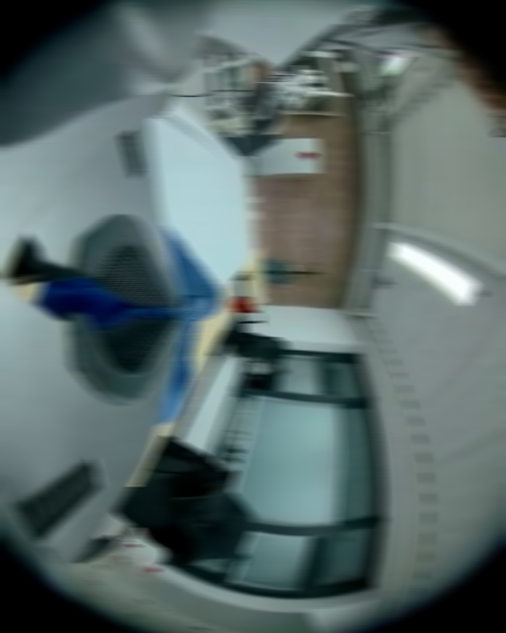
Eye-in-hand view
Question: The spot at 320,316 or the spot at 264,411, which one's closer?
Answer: spot at 264,411

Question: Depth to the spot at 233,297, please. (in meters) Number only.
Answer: 3.16

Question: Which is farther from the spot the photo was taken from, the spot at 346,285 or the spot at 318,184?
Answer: spot at 346,285

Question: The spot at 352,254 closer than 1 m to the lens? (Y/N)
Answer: N

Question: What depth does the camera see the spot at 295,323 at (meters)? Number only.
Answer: 3.12

